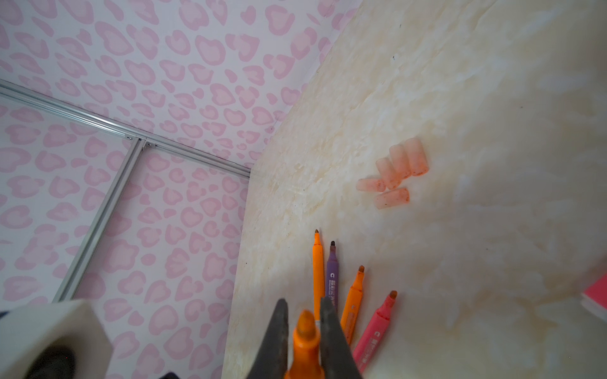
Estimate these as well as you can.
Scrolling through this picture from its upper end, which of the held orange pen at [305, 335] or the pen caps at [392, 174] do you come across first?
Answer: The pen caps
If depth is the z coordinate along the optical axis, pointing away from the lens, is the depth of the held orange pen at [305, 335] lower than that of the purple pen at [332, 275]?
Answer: Yes
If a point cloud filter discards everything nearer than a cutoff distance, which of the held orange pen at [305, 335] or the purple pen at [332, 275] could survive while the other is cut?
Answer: The purple pen
